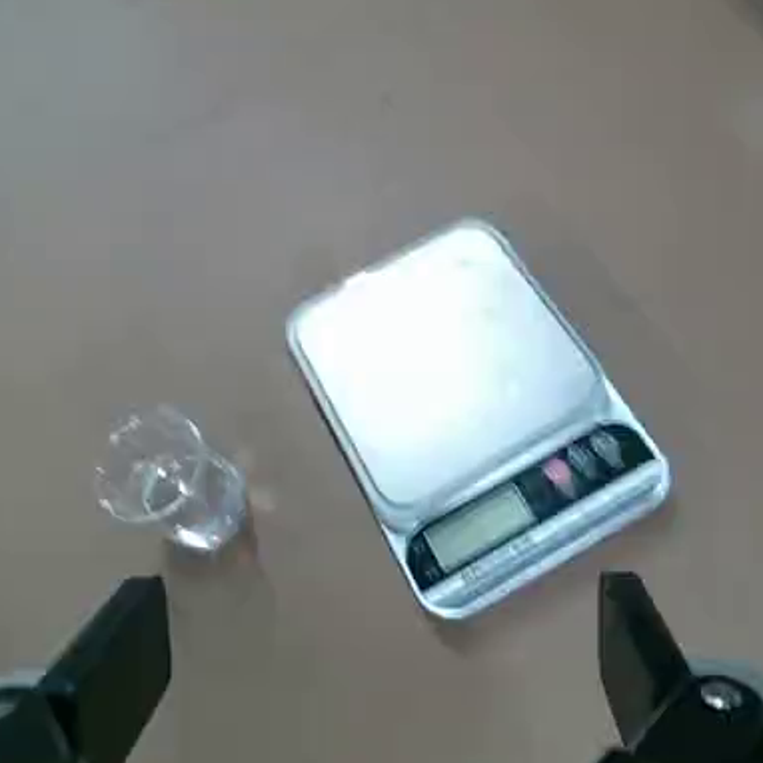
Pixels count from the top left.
- How far is the balance at <498, 456> from the end effector fingertips? Round it. Spell it out.
- Twenty-six centimetres
